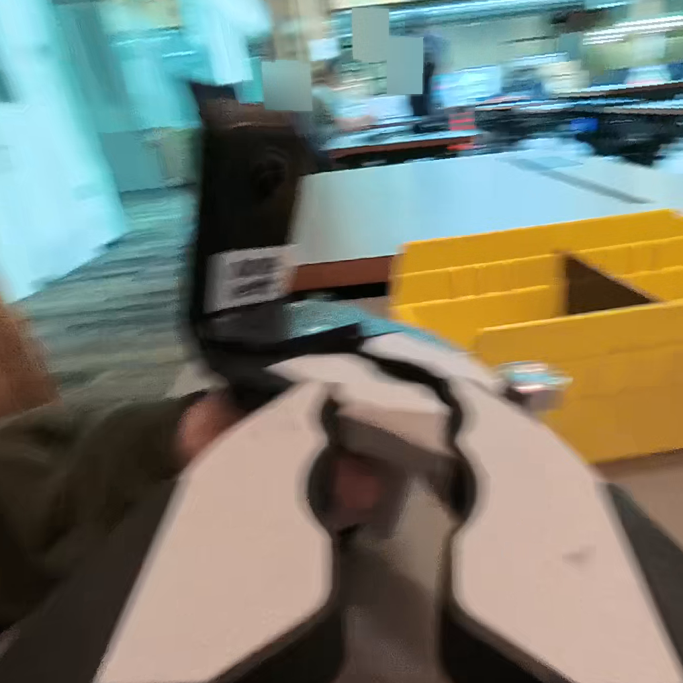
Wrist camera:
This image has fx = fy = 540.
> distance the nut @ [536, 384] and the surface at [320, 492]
3.4 inches
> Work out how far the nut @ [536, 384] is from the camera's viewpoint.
6.1 inches
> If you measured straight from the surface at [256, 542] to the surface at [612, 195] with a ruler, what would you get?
37.2 inches
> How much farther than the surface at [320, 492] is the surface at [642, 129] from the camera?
130.4 inches
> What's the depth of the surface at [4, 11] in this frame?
177.9 inches
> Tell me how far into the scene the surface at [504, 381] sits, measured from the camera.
6.6 inches
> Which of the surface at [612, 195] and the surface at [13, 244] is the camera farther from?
the surface at [13, 244]
